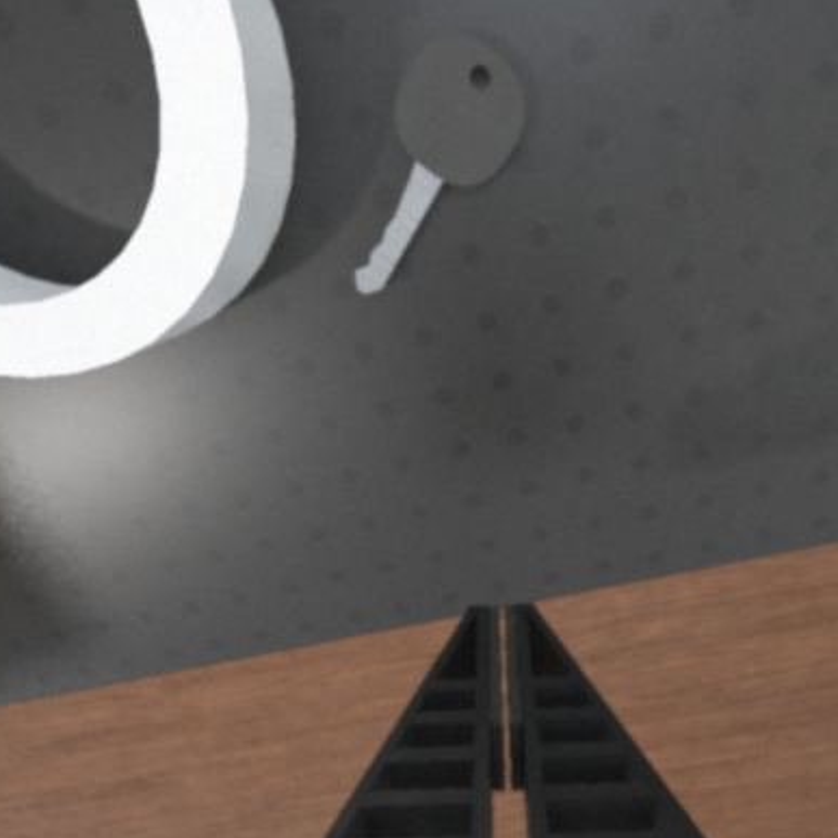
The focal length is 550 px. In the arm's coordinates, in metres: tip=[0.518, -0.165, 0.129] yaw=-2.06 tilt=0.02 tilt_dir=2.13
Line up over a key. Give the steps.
Key: at (447, 135)
Spot straight below the gripper: (499, 508)
Offset right in the image ≈ -0.008 m
Offset up in the image ≈ 0.086 m
Image right, in the arm's axes = (cos(yaw), sin(yaw)) = (cos(-2.06), sin(-2.06)) = (-0.470, -0.883)
Image up, in the arm's axes = (-sin(yaw), cos(yaw)) = (0.883, -0.470)
Move = offset right × image right + offset up × image up = -0.008 × (-0.470, -0.883) + 0.086 × (0.883, -0.470) = (0.080, -0.033) m
New position = tip + move = (0.518, -0.165) + (0.080, -0.033) = (0.598, -0.198) m
Length of the move = √(0.080² + (-0.033)²) = 0.087 m
Lined up already (within 0.02 m)? 0.087 ≥ 0.02, so no
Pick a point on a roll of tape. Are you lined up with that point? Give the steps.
Roll of tape: at (176, 247)
Spot straight below the gripper: (499, 508)
Offset right in the image ≈ -0.056 m
Offset up in the image ≈ 0.069 m
Image right, in the arm's axes = (cos(yaw), sin(yaw)) = (cos(-2.06), sin(-2.06)) = (-0.470, -0.883)
Image up, in the arm's axes = (-sin(yaw), cos(yaw)) = (0.883, -0.470)
Move = offset right × image right + offset up × image up = -0.056 × (-0.470, -0.883) + 0.069 × (0.883, -0.470) = (0.087, 0.017) m
New position = tip + move = (0.518, -0.165) + (0.087, 0.017) = (0.605, -0.148) m
Length of the move = √(0.087² + 0.017²) = 0.089 m
Lined up (within 0.02 m)? 0.089 ≥ 0.02, so no
